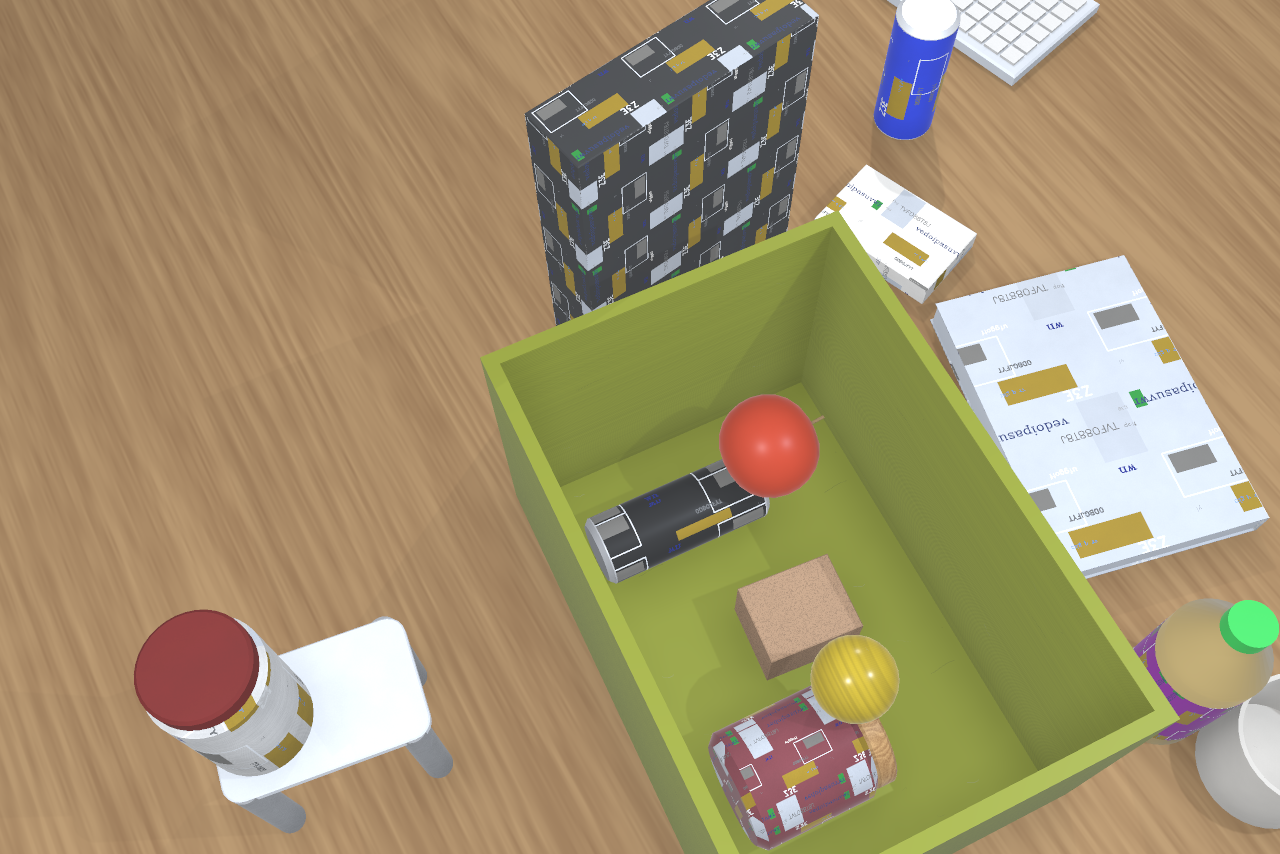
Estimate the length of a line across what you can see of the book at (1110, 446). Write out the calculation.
True size ~ 25.2 cm
Opposite edges: (1020, 282), (1170, 553)
Size in the image = sqrt((1170 - 1020)**2 + (553 - 282)**2) = 310 px
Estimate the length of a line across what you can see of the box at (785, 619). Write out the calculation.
True size ~ 7.7 cm
Opposite edges: (748, 637), (846, 592)
Size in the image = sqrt((846 - 748)**2 + (637 - 592)**2) = 108 px
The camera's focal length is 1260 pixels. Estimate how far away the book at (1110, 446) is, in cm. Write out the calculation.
Distance = focal length * true size / size in the image = 1260 * 25.2 / 310 = 102.4 cm
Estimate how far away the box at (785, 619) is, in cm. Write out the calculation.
Distance = focal length * true size / size in the image = 1260 * 7.7 / 108 = 89.8 cm
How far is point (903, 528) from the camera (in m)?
0.947
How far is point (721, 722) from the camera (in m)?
0.910
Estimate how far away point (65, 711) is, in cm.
92.5
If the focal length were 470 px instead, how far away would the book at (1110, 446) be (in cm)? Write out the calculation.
Distance = focal length * true size / size in the image = 470 * 25.2 / 310 = 38.2 cm
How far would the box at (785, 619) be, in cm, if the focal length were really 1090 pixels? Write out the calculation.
Distance = focal length * true size / size in the image = 1090 * 7.7 / 108 = 77.7 cm
